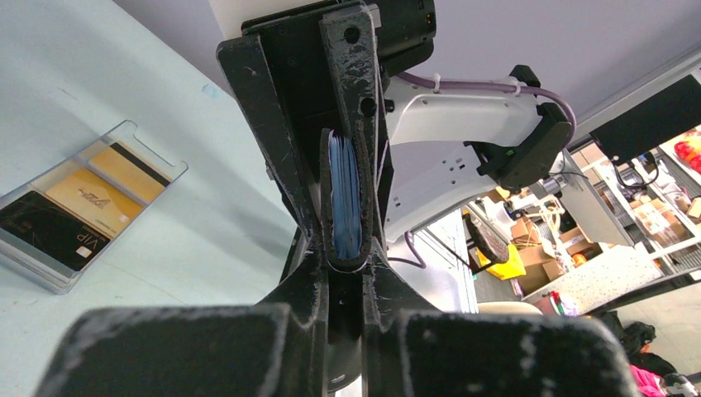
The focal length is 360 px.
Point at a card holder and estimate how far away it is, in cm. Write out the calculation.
Position in the image: (62, 194)
Edges: (11, 267), (136, 139)
Size in the image = √((136 - 11)² + (267 - 139)²) = 179 px
Actual size ≈ 19.2 cm
Distance from the camera = focal length · actual size / size in the image = 360 · 19.2 / 179 = 38.6 cm
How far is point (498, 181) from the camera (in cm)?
44.0
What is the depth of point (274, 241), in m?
0.606
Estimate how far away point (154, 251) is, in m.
0.451
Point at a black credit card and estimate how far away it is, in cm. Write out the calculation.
Position in the image: (35, 219)
Edges: (40, 250), (64, 209)
Size in the image = √((64 - 40)² + (250 - 209)²) = 48 px
Actual size ≈ 4.5 cm
Distance from the camera = focal length · actual size / size in the image = 360 · 4.5 / 48 = 33.8 cm
